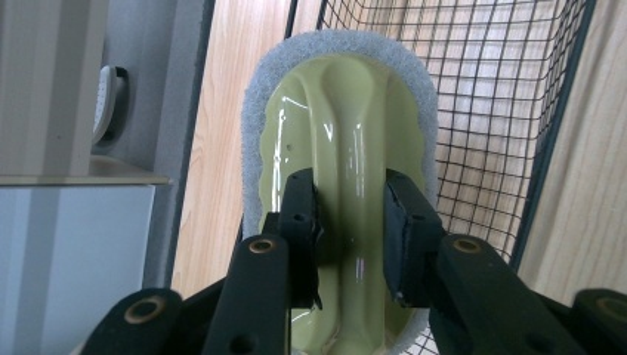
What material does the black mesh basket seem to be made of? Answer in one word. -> Metal
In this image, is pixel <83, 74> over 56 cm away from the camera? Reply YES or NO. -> YES
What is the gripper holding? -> It is holding a scrubber with a glossy green handle and a grey pad.
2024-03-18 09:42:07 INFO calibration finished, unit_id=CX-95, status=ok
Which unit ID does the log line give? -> The log line gives the unit ID CX-95.
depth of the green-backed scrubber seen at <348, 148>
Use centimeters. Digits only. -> 9.1
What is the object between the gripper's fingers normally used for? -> Scrubbing surfaces clean
